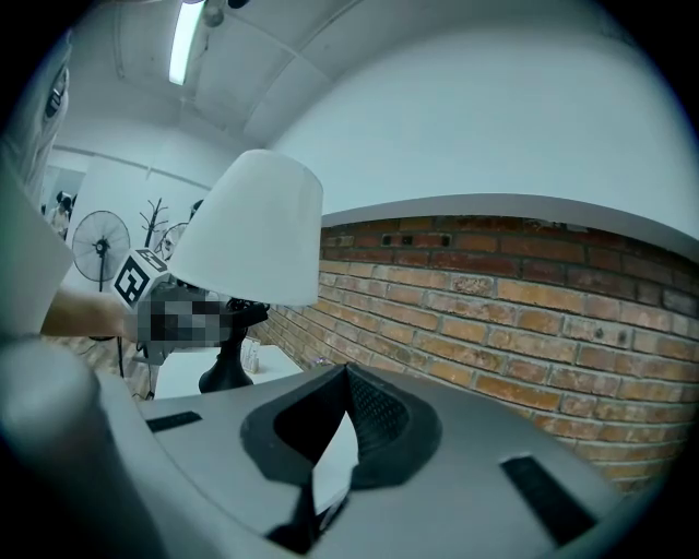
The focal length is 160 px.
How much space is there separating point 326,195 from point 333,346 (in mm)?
594

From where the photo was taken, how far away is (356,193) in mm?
487

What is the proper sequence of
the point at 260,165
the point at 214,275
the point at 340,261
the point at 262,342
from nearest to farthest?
the point at 214,275 → the point at 260,165 → the point at 340,261 → the point at 262,342

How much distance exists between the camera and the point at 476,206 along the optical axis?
306mm

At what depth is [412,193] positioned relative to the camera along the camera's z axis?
1.185 feet

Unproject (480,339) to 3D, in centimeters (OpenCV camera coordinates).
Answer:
(31.9, 14.2, 33.0)

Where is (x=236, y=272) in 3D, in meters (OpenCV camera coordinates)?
(-0.100, -0.008, 0.130)

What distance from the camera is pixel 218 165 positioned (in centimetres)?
169.7

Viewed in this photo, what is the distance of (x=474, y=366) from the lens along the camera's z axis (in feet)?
1.06

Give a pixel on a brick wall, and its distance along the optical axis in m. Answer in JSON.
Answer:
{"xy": [493, 294], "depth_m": 0.327}

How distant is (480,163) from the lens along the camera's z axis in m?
0.26

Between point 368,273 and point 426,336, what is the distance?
0.931 feet

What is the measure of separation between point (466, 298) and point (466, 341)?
4.24 inches

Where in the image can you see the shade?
[257,229]

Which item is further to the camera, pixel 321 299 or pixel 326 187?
pixel 321 299

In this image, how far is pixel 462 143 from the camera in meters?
0.28

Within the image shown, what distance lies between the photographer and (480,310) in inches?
13.48

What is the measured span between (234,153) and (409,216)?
2.90 m

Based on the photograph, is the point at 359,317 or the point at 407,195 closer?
the point at 407,195
